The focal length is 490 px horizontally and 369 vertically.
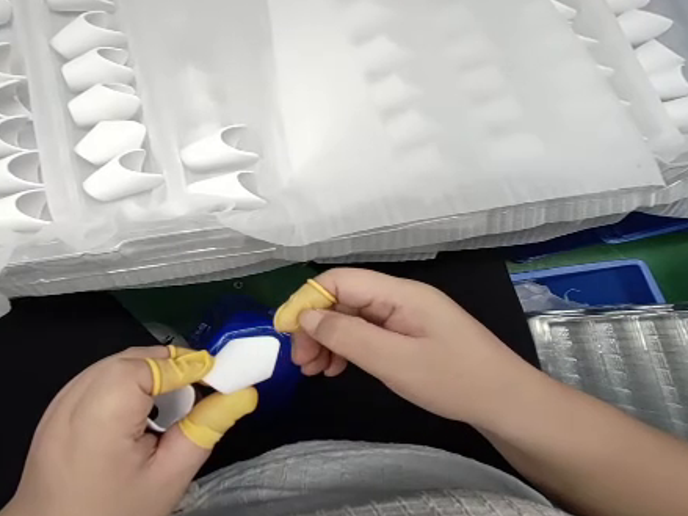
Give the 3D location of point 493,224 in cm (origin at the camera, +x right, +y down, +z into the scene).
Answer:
(8.8, -2.7, 31.3)

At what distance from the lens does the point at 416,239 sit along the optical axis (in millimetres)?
301

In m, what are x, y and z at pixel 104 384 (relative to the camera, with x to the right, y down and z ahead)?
(-0.095, 0.066, 0.183)

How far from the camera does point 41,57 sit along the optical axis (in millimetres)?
232

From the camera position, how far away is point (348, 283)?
0.235 meters

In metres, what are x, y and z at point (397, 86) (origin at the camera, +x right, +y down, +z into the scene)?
(0.028, -0.126, 0.275)

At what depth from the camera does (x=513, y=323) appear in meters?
0.546

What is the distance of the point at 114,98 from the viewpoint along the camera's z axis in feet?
0.801

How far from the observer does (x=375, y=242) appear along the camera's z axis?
0.962 feet

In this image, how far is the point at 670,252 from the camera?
146.7 cm

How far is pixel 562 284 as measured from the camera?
3.604ft

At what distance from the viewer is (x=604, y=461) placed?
238mm

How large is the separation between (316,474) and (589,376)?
1.316 feet
